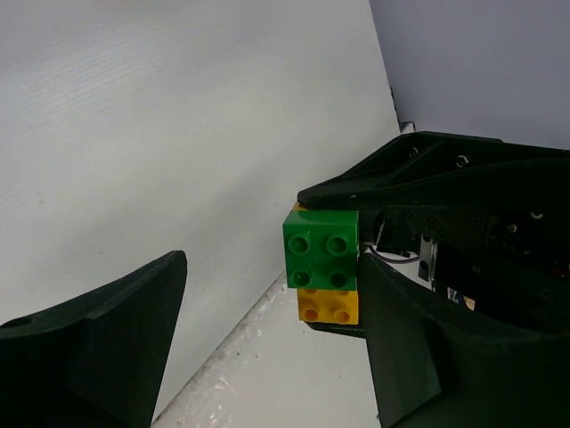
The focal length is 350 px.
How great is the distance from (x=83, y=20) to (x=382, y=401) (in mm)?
360

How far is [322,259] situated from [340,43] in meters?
0.501

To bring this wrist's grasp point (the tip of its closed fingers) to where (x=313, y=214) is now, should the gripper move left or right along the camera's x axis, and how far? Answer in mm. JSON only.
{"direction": "right", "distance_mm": 20}

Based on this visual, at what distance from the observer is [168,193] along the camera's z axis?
0.372m

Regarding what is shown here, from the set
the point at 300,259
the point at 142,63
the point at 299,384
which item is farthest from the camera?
the point at 299,384

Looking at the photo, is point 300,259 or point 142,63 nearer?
point 300,259

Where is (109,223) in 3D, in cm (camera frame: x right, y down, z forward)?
(-16.5, 0.4, 33.1)

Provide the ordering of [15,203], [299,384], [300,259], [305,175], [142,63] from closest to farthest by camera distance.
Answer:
[300,259]
[15,203]
[142,63]
[305,175]
[299,384]

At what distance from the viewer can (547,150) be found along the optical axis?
0.139 metres

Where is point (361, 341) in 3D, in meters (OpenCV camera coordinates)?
(0.161, 0.247, 0.701)

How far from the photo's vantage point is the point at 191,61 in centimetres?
37.3

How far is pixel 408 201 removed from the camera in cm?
15.1

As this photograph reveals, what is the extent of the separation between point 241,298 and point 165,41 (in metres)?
0.313

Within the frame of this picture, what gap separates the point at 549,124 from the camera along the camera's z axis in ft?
1.948

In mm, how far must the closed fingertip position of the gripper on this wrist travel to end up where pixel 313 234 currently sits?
23

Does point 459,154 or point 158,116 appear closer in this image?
point 459,154

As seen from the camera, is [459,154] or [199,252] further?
[199,252]

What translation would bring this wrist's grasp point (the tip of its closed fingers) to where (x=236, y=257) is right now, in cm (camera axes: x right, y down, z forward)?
(-5.2, 3.1, 29.9)

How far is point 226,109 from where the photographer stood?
0.412 metres

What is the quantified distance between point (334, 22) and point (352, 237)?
499mm

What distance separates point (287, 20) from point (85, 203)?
13.71 inches

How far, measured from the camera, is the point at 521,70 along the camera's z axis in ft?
1.866

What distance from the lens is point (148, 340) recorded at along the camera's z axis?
0.357ft

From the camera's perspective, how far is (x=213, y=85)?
1.299 ft

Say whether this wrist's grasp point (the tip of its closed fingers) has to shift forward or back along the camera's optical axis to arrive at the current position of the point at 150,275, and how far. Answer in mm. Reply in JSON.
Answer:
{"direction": "back", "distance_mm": 38}

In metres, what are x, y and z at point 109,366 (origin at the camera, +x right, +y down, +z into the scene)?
(-0.043, 0.037, 0.086)

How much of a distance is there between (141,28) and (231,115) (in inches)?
5.05
